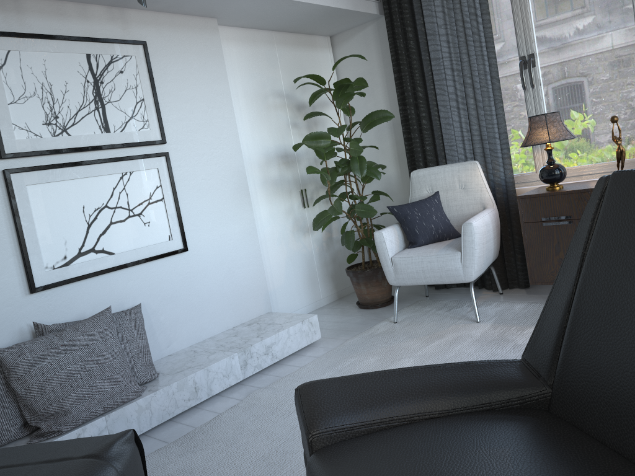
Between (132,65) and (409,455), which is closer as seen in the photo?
(409,455)

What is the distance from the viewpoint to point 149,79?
2777 millimetres

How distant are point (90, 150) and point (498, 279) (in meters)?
2.36

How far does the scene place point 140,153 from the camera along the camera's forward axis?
8.94 feet

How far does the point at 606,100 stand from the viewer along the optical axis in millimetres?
2995

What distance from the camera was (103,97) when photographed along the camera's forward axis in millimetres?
2584

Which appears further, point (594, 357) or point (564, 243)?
point (564, 243)

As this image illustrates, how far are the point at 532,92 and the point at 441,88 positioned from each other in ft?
1.79

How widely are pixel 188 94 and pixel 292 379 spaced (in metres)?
1.59

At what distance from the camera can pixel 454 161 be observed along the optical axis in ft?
11.5

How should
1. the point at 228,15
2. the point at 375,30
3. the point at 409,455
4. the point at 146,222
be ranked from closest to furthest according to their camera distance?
the point at 409,455
the point at 146,222
the point at 228,15
the point at 375,30

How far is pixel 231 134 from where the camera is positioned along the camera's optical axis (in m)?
3.17

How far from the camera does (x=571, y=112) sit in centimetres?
312

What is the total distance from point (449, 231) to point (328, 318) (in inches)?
36.9

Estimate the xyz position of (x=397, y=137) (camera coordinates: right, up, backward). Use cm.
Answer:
(56, 55, -387)

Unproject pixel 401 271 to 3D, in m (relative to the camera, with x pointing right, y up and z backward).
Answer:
(0.46, -0.30, -3.03)

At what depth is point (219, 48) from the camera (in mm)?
3151

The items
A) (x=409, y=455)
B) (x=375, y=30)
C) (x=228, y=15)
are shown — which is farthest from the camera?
(x=375, y=30)

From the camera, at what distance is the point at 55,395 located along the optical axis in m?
2.01

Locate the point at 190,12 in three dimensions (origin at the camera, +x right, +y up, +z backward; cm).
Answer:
(-69, 110, -297)

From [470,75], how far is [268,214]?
58.9 inches

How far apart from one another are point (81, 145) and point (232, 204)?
0.90 metres

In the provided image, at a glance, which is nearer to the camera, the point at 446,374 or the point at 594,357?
the point at 594,357
